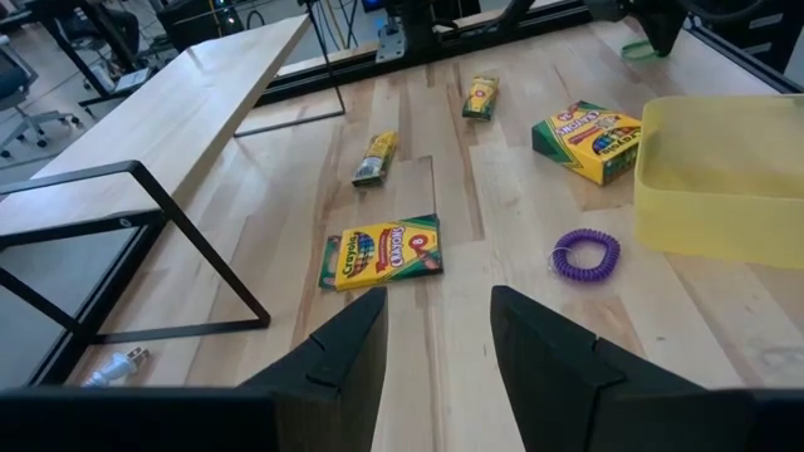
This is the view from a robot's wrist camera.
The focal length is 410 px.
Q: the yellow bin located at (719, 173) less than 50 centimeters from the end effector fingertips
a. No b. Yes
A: b
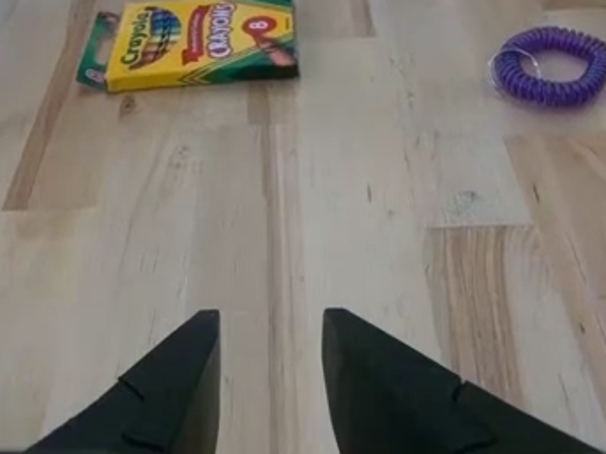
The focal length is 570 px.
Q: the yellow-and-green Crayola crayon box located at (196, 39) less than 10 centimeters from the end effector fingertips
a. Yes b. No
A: b
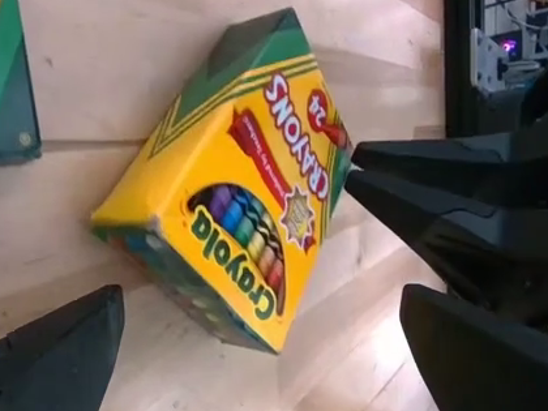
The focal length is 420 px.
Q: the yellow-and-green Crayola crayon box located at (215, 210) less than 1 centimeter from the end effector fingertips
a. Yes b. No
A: b
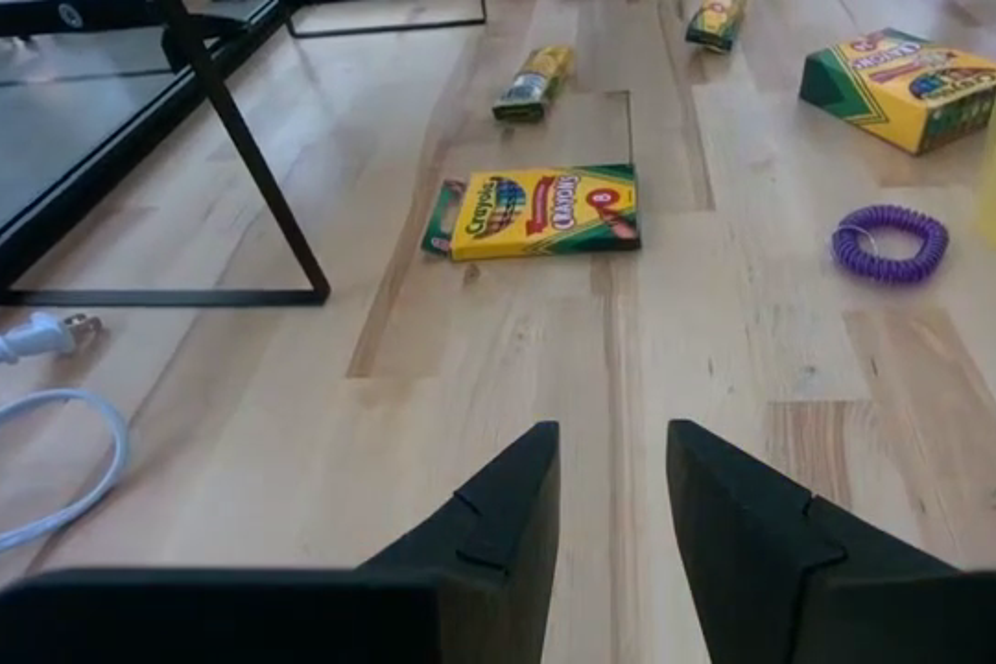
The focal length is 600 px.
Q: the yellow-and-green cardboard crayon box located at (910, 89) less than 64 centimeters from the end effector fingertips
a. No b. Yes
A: b
